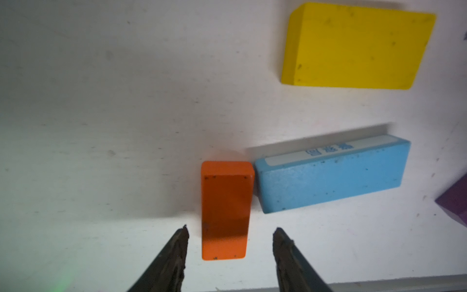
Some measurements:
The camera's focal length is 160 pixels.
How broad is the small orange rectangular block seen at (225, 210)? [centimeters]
Close to 2.8 cm.
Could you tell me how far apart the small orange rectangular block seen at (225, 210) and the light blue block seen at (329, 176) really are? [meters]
Estimated: 0.063 m.
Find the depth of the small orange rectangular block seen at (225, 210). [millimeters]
Somewhere near 94 mm.
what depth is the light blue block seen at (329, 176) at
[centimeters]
Roughly 9.6 cm from the viewpoint.
